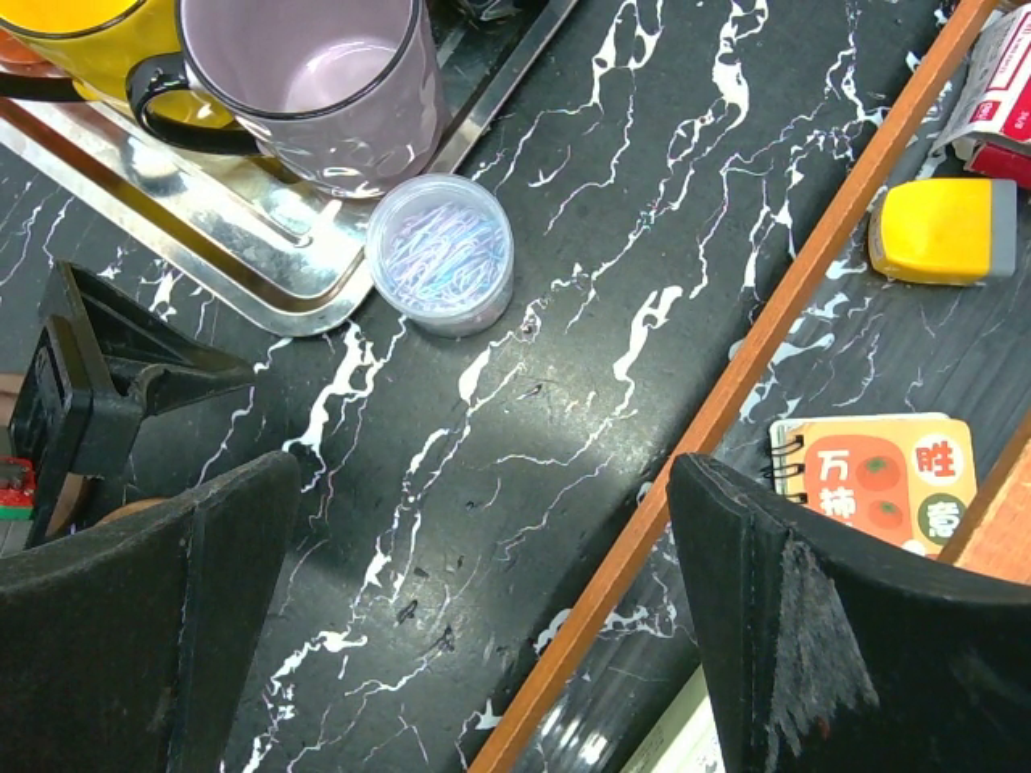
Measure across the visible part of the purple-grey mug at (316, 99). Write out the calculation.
Physical span ≈ 12.1 cm
Opposite edges: (129, 99), (442, 99)
Apparent span = 442 - 129 = 313 px
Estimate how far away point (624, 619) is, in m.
0.288
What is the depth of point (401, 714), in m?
0.291
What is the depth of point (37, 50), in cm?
23.8
